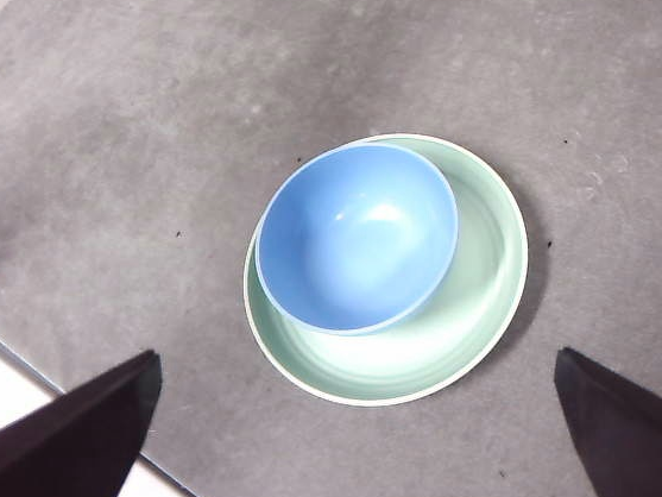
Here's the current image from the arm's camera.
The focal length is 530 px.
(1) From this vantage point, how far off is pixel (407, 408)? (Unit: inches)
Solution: Roughly 13.4 in
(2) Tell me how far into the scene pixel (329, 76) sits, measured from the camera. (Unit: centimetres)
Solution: Roughly 48.2 cm
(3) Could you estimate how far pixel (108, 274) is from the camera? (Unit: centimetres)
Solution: Roughly 47.1 cm
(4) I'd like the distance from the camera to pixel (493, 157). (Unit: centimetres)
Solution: Roughly 39.3 cm
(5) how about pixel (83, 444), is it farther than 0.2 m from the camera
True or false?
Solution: False
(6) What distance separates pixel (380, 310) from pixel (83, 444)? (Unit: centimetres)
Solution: Roughly 27.7 cm
